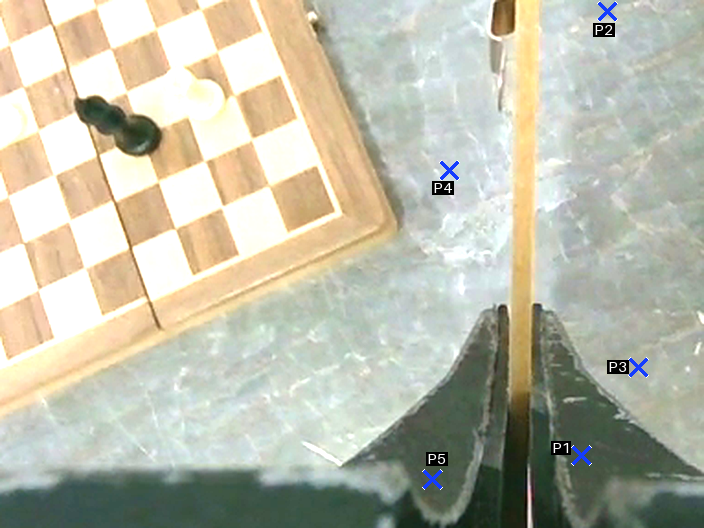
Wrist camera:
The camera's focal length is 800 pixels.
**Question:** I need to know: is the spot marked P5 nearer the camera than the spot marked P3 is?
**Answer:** yes

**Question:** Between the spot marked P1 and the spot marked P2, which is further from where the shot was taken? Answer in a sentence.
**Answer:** Of the spot marked P2 and the spot marked P1, the camera is farther from the spot marked P2.

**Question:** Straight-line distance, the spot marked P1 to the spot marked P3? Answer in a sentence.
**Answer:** Going straight from the spot marked P1 to the spot marked P3 covers 384 millimeters.

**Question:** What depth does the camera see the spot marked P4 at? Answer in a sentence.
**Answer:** In camera coordinates, the spot marked P4 has a depth of 483 millimeters.

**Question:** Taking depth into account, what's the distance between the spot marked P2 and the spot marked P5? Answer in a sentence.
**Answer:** Between the spot marked P2 and the spot marked P5, the distance is 457 millimeters.

